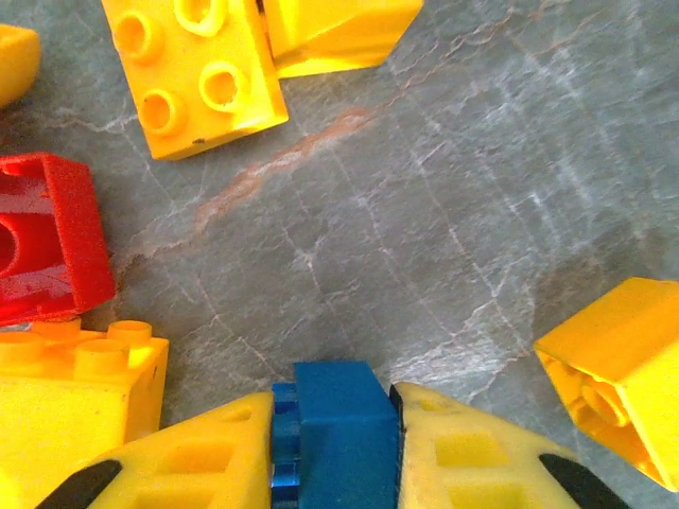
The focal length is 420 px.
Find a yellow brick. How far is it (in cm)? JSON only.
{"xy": [194, 55], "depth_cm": 8.5}
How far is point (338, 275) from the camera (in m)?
0.112
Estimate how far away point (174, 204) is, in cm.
10.4
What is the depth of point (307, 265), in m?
0.110
